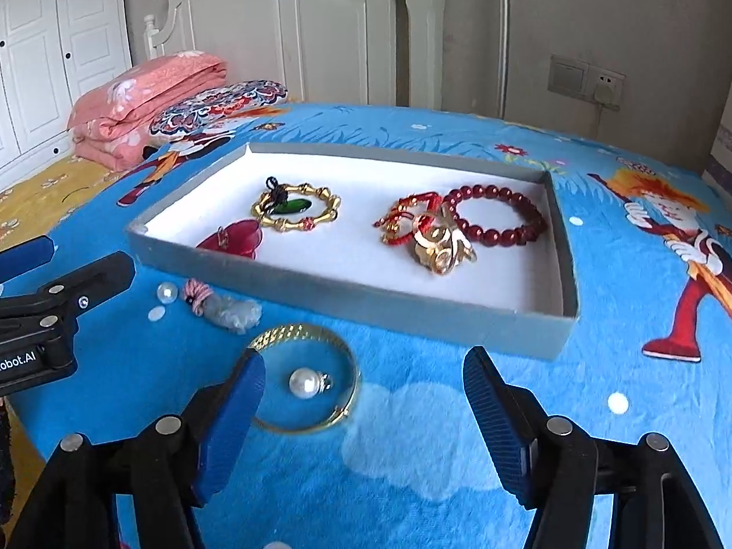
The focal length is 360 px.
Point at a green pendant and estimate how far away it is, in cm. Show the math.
Position in the image: (295, 206)
Opposite edges: (271, 210), (311, 203)
Size in pixels = √((311 − 271)² + (210 − 203)²) = 41 px
Actual size ≈ 3.1 cm
Distance from the camera = focal length × actual size ÷ size in pixels = 360 × 3.1 ÷ 41 = 27.2 cm
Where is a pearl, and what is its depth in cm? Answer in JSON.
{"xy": [305, 384], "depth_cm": 15.0}
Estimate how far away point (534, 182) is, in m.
0.268
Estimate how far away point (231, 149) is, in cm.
41.9
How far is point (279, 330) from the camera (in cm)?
17.8
